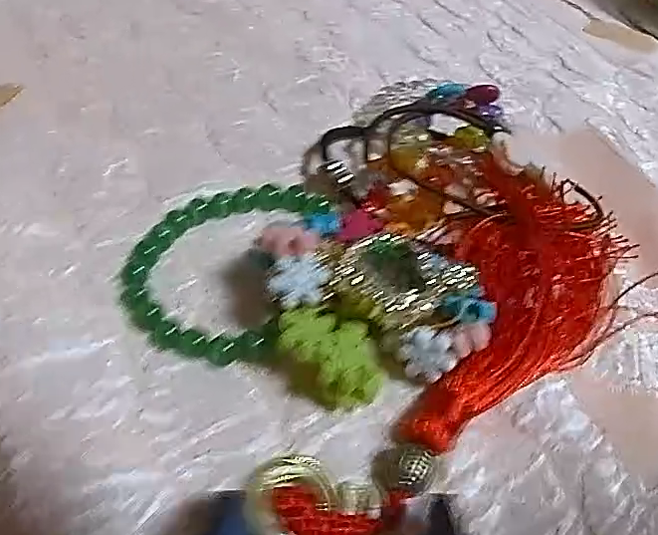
Input: What distance separates the red tassel at (534, 275) from the point at (453, 209)?
Output: 33 mm.
Input: Quick one: depth of the red tassel at (534, 275)?
Output: 175 mm.
Input: The point at (476, 307): more than 200 mm from the lens or not? True or false?
Output: False.
